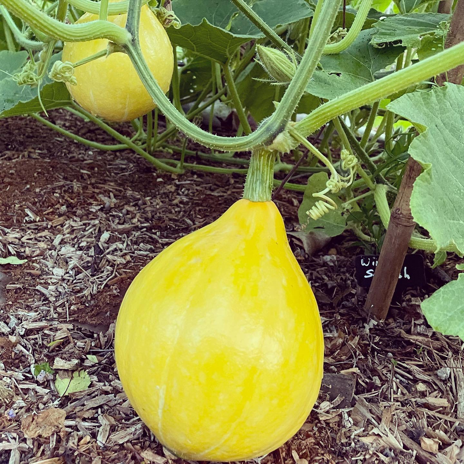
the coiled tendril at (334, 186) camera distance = 71.1 centimeters
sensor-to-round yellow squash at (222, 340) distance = 70.9 centimeters
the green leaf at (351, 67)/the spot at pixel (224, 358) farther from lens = the green leaf at (351, 67)
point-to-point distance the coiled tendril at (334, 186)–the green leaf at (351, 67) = 27.4 centimeters
